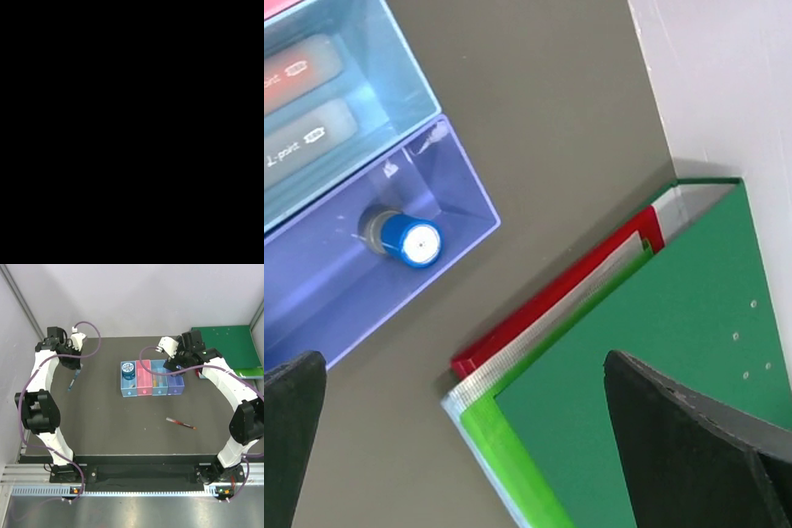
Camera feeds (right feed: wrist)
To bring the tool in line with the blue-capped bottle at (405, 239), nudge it left.
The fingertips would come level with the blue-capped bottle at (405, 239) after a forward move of 11.6 centimeters.
